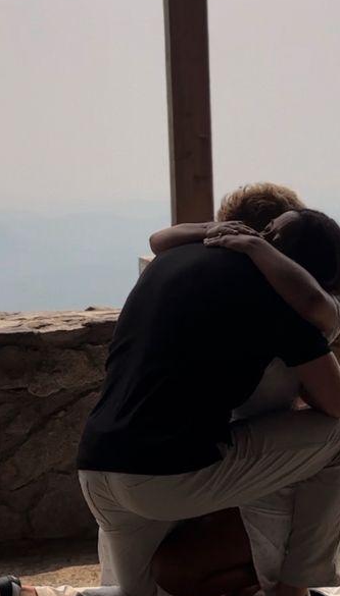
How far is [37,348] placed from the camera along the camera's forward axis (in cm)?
310

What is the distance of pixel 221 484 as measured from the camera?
2.05 m

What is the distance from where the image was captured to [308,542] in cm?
216

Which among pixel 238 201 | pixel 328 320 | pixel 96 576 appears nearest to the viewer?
pixel 328 320

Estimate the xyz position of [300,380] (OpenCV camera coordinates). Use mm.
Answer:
(266, 168, 2072)

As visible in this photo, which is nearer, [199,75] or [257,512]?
[257,512]

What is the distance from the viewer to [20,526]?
10.3 feet

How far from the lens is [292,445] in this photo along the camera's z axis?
2.10m

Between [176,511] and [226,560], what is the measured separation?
0.65 feet

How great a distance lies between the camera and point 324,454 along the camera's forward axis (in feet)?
6.96

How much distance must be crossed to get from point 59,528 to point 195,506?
3.98ft

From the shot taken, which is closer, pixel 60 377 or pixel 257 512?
pixel 257 512

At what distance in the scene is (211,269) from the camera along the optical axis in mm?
2058

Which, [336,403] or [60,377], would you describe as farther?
[60,377]

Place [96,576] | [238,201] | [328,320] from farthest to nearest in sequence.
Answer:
1. [96,576]
2. [238,201]
3. [328,320]

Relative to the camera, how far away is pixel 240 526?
2157 millimetres

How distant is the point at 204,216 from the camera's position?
121 inches

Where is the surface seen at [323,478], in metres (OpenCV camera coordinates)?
(0.32, 0.38, 2.15)

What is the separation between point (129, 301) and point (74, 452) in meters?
1.11

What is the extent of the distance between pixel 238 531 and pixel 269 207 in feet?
2.47

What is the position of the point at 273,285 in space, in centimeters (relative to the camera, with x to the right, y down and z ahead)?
(21, -2, 203)

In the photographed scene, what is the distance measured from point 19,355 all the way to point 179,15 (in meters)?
1.11

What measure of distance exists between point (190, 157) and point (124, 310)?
38.5 inches
